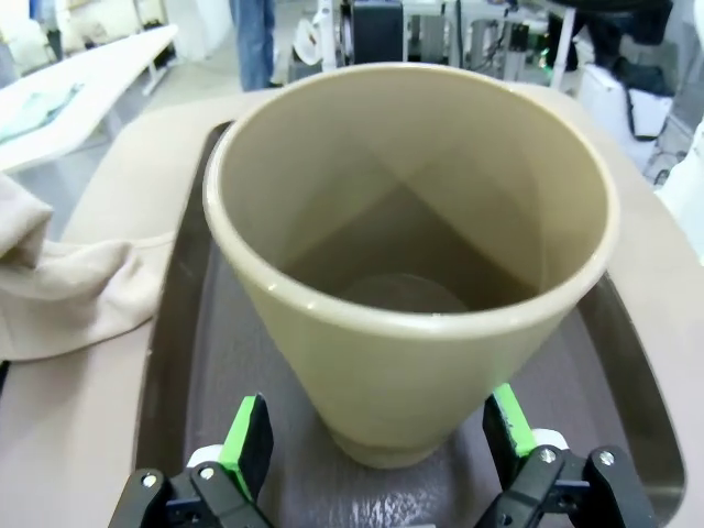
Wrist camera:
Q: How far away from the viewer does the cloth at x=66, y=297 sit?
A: 23.7 cm
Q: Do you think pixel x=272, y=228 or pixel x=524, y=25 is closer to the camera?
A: pixel x=272, y=228
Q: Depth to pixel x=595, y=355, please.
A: 21.8 cm
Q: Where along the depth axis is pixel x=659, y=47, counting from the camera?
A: 158.3 cm
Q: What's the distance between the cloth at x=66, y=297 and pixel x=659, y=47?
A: 277.5 cm
